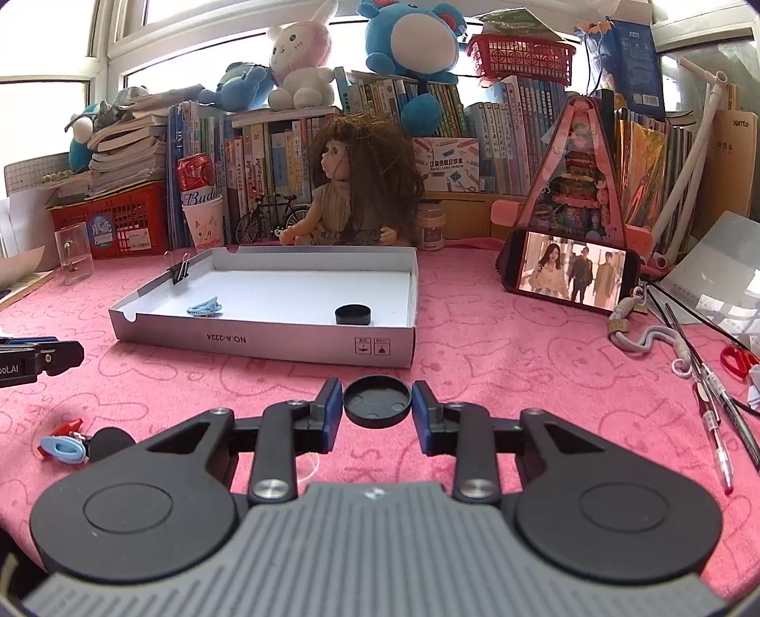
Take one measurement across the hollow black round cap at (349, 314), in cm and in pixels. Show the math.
Physical size: about 3.3 cm
Endpoints: (335, 314), (370, 314)
Size in pixels = 370 - 335 = 35 px
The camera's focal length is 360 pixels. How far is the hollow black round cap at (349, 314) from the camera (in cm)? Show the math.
Distance from the camera = focal length * physical size / size in pixels = 360 * 3.3 / 35 = 33.9 cm
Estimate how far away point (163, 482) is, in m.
0.052
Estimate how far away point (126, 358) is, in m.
0.269
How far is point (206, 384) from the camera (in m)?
0.243
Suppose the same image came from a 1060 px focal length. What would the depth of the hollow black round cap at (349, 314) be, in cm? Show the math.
Distance from the camera = focal length * physical size / size in pixels = 1060 * 3.3 / 35 = 99.9 cm
